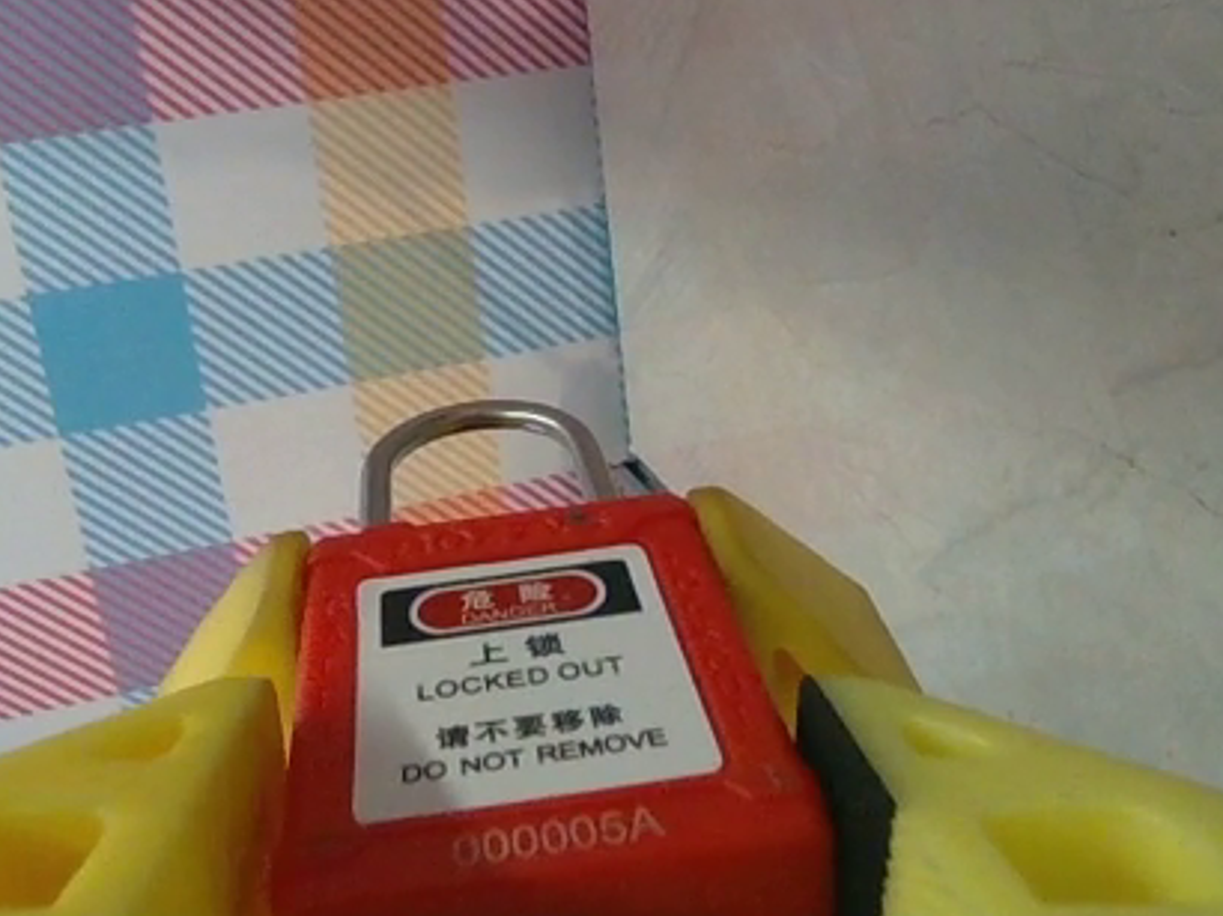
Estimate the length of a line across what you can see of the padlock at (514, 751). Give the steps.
Actual size ≈ 3.7 cm
Edge pixels: (290, 751), (794, 751)
Apparent size = 794 - 290 = 504 px
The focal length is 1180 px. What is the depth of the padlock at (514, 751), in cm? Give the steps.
Depth = focal length · actual size / apparent size = 1180 · 3.7 / 504 = 8.7 cm
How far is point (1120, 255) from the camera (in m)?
0.281
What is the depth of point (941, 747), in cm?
7.8
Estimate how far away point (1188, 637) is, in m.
0.279
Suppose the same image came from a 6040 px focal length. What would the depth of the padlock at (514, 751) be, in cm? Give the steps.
Depth = focal length · actual size / apparent size = 6040 · 3.7 / 504 = 44.3 cm
